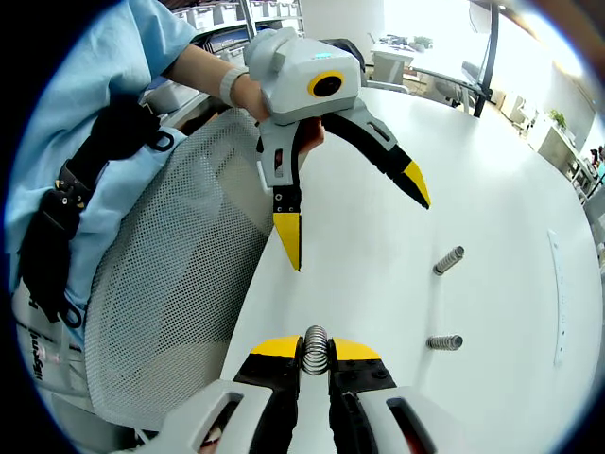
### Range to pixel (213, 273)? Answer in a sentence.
The range from the camera to pixel (213, 273) is 24.4 cm.

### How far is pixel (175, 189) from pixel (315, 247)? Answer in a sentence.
The direct distance between pixel (175, 189) and pixel (315, 247) works out to 19.4 cm.

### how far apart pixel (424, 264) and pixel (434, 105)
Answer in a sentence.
Measured point to point, pixel (424, 264) and pixel (434, 105) are 56.8 cm apart.

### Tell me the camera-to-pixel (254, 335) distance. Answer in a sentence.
In camera coordinates, pixel (254, 335) has a depth of 20.9 cm.

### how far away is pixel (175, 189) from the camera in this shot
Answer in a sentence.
The range from the camera to pixel (175, 189) is 19.9 cm.

